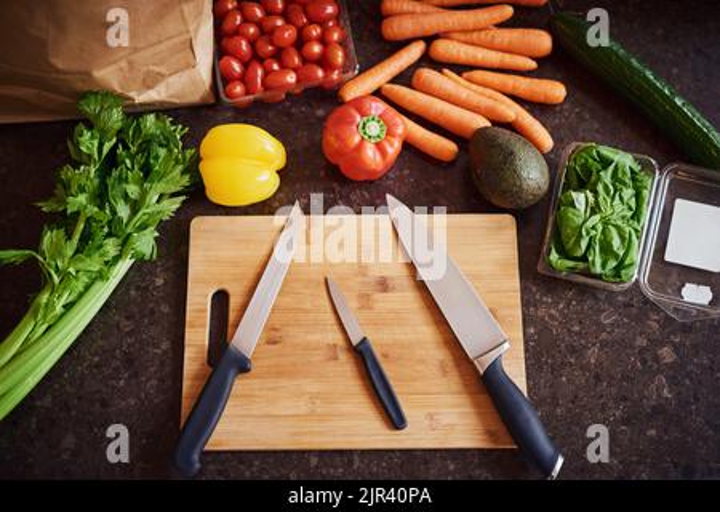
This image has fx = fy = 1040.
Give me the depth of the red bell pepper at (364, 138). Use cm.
Roughly 108.1cm.
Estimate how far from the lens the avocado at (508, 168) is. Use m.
Roughly 1.056m.
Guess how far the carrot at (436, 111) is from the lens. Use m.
Roughly 1.141m.
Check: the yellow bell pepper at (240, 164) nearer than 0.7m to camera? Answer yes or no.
No.
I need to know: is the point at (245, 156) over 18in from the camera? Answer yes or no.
Yes.
